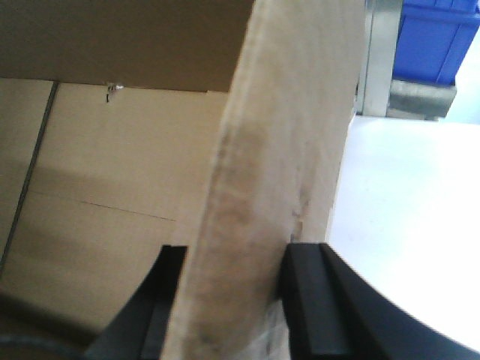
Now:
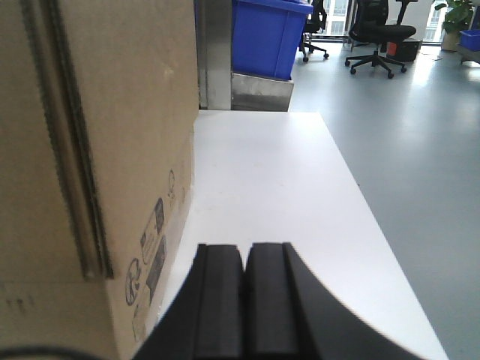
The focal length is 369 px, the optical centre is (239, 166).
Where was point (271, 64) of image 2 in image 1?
[435, 70]
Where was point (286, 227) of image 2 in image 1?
[426, 268]
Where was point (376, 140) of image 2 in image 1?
out of view
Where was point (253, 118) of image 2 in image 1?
[407, 130]
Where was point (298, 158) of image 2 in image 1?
[447, 189]
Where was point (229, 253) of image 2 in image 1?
on the gripper
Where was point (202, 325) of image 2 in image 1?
on the gripper
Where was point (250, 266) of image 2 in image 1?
on the gripper
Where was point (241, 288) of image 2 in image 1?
on the gripper
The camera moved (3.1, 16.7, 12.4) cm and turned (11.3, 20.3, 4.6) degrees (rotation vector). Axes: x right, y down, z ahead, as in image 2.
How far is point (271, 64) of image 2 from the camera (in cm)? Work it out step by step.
Match in image 1: (435, 70)
Lens distortion: small
Corrected for the turn = (435, 70) rotated by (-11.3, -20.3, -4.6) degrees = (281, 143)
Disparity in y = 143 - 64 = 79 px
Pixels from centre = 143 - 166 = -23 px
Depth = (focal length · move down - pixels from centre · move ahead) / disparity = (369 · 16.7 - (-23) · 12.4) / 79 = (6162.3 - (-285.2)) / 79 = 6447.5 / 79 = 81.6 cm
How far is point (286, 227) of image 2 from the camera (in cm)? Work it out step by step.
Match in image 1: (426, 268)
Lens distortion: small
Corrected for the turn = (426, 268) rotated by (-11.3, -20.3, -4.6) degrees = (298, 326)
Disparity in y = 326 - 227 = 99 px
Pixels from centre = 326 - 166 = 160 px
Depth = (focal length · move down - pixels from centre · move ahead) / disparity = (369 · 16.7 - 160 · 12.4) / 99 = (6162.3 - 1984) / 99 = 4178.3 / 99 = 42.2 cm
